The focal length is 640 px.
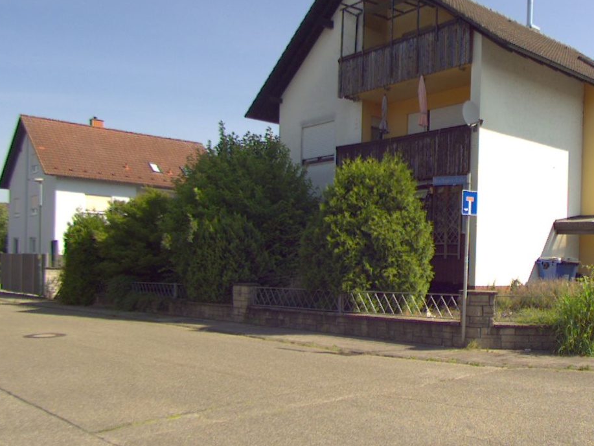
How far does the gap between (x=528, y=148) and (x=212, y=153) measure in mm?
9535

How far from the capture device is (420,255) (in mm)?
14893

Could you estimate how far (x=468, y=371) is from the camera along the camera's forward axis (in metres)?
8.85

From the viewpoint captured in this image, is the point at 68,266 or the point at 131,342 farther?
the point at 68,266

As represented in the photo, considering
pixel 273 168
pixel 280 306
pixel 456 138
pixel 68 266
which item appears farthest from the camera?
pixel 68 266

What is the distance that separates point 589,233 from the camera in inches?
747

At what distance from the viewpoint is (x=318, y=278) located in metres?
14.9

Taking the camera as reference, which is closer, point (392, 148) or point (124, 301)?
point (392, 148)

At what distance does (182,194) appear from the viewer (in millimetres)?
20253

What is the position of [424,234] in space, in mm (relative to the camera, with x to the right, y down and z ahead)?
(3035, 247, 15046)

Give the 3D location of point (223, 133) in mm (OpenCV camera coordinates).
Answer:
(-2291, -2747, 21576)

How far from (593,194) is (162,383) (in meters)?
15.6

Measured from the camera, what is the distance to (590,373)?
335 inches

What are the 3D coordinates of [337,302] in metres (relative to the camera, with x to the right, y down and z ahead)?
(0.94, 1.74, 14.66)

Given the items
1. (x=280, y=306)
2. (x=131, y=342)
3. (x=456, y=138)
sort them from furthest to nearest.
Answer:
1. (x=280, y=306)
2. (x=456, y=138)
3. (x=131, y=342)

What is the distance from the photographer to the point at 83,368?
9.37 m

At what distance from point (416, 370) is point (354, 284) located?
5.40m

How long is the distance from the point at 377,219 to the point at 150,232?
11.6 meters

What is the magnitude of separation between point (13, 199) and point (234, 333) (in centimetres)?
4126

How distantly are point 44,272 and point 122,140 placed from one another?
21639mm

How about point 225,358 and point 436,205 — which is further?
point 436,205

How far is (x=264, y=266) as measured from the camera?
1807cm

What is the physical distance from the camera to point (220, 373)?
8.65 meters
